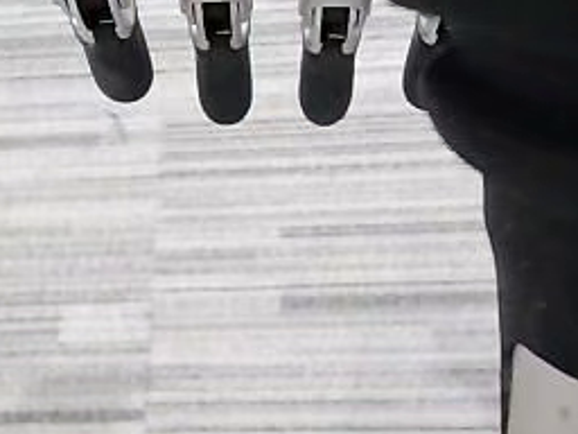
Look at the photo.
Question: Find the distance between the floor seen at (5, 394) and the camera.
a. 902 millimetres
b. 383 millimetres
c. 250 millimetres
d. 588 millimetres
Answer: d. 588 millimetres

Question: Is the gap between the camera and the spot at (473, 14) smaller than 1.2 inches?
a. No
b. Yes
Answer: a. No

